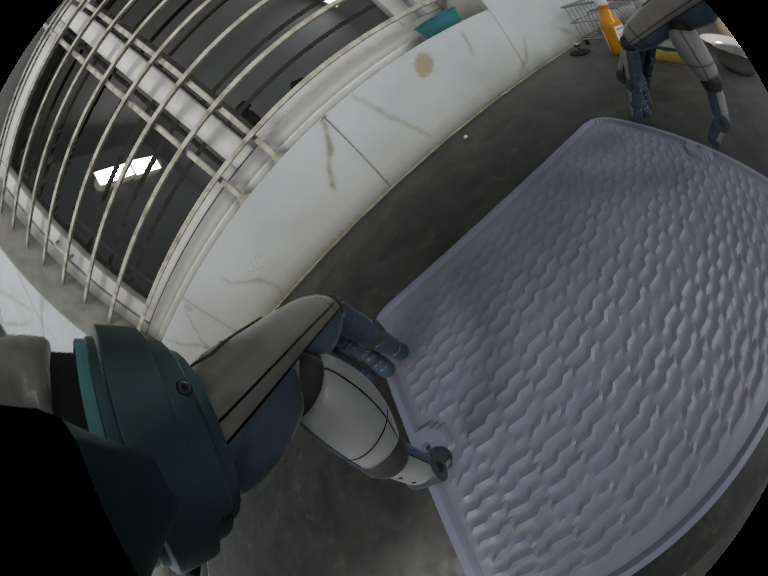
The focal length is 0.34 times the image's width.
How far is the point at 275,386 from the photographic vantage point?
0.062 meters

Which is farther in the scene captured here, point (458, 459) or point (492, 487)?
point (458, 459)

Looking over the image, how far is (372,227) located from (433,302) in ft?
0.730

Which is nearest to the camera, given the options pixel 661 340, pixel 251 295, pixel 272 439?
pixel 272 439

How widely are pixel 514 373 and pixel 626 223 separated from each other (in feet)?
0.496

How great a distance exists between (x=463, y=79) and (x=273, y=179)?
0.408 meters

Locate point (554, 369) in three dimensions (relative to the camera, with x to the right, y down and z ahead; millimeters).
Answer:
(108, 52, 135)

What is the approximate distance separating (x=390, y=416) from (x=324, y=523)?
0.195 m

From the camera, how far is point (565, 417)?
113mm

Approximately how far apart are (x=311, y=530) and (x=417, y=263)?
309mm

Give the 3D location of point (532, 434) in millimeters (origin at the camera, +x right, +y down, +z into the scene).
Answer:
(89, 88, 120)

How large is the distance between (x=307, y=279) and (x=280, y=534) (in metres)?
0.421

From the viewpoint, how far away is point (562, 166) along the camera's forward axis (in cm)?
21.0

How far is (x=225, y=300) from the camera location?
0.470 meters

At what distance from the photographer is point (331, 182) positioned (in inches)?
16.68

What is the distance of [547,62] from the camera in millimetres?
372

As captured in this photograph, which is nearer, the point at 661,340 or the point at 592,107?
the point at 661,340

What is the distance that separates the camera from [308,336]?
8.8 cm

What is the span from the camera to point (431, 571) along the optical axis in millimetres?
96

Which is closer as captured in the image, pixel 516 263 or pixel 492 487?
pixel 492 487

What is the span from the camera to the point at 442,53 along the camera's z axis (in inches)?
13.27

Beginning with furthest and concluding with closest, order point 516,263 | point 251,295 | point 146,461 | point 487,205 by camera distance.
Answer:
point 251,295 → point 487,205 → point 516,263 → point 146,461

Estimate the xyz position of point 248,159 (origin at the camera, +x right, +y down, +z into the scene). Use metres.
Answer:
(-0.294, -0.279, 0.463)
